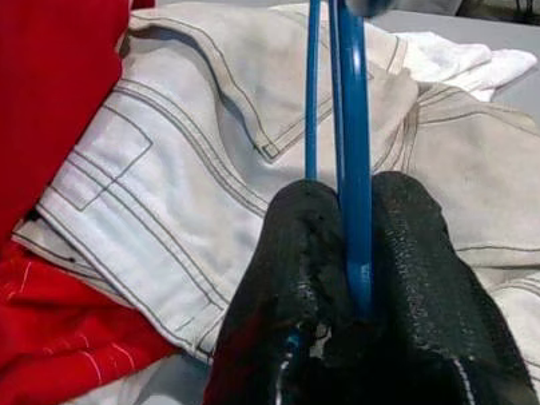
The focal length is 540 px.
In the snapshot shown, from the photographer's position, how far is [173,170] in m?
0.284

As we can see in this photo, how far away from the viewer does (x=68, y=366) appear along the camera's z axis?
233 millimetres

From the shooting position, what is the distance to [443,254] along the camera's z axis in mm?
71

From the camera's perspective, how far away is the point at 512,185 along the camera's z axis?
0.295 metres

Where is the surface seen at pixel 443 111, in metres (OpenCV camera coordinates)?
(0.114, -0.060, 0.348)

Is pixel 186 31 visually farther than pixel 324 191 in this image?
Yes

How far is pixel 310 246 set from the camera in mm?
71

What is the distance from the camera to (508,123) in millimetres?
338

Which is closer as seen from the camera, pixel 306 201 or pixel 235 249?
pixel 306 201

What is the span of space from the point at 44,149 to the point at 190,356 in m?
0.124

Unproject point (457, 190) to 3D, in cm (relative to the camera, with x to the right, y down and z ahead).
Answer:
(10.4, -0.7, 29.5)

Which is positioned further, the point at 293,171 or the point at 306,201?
the point at 293,171

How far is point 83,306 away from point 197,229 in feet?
0.205

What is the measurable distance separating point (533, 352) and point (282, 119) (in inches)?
7.07

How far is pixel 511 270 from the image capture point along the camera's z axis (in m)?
0.252

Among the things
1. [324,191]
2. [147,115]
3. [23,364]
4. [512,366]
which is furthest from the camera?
[147,115]

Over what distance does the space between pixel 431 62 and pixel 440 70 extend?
0.016 meters

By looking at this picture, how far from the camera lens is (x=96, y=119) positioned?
0.297 meters

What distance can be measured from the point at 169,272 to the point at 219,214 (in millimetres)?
43

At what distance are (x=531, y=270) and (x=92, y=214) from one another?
8.27 inches

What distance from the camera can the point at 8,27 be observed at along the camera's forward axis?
0.267 m

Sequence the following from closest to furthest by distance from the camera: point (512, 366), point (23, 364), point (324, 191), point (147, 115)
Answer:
point (512, 366), point (324, 191), point (23, 364), point (147, 115)

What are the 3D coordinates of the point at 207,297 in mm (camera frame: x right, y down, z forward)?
(-29, 44, 265)
